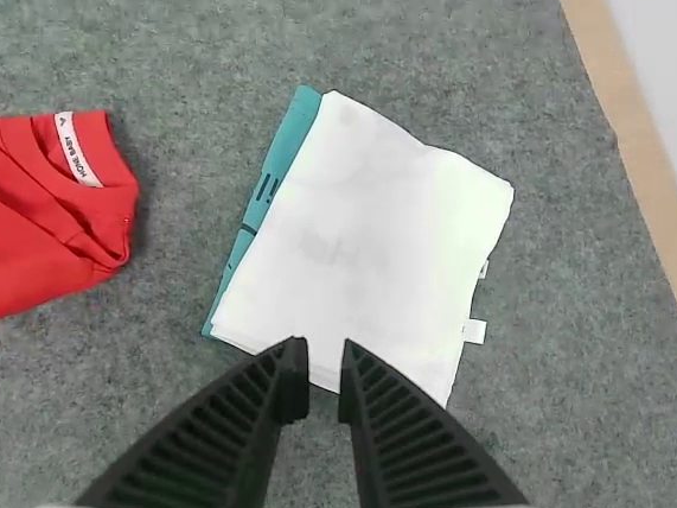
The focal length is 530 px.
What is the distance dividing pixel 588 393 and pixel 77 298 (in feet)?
1.116

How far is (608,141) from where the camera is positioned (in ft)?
1.451

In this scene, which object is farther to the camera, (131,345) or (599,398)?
(599,398)

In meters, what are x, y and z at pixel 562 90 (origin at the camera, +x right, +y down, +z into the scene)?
(0.185, -0.134, 0.444)

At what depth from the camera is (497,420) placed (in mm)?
353

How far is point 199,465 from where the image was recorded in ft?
0.289

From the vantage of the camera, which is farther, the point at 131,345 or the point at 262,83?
the point at 262,83

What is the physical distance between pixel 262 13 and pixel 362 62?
0.256 ft

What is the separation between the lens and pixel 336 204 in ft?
1.052

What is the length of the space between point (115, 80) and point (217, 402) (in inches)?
11.77

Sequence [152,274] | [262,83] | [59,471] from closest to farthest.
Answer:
[59,471] < [152,274] < [262,83]

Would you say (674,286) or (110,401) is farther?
(674,286)

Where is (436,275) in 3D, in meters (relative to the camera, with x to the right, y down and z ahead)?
(0.059, 0.013, 0.319)

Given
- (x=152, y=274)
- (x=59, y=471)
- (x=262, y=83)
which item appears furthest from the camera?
(x=262, y=83)

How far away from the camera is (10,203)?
0.288 metres

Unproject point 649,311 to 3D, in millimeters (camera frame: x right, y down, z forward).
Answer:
(238, 44, 408)

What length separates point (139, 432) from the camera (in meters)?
0.288

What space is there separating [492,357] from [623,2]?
348 millimetres

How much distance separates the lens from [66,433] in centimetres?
28.1

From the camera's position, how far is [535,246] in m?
0.396

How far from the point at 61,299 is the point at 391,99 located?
0.257m

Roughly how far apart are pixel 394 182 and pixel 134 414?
200mm

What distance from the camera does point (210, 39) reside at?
370 mm
